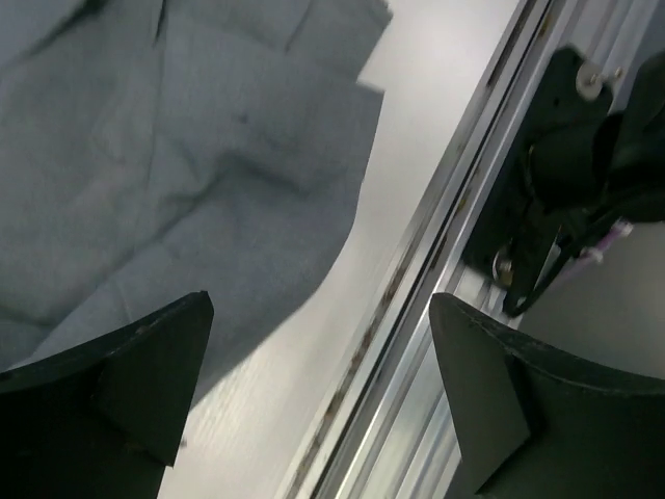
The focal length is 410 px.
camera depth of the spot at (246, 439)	244 mm.
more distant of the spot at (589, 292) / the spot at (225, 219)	The spot at (589, 292).
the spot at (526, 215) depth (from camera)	304 mm.
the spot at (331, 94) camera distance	242 mm.
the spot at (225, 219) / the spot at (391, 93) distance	140 mm.
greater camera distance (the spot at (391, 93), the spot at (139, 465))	The spot at (391, 93).
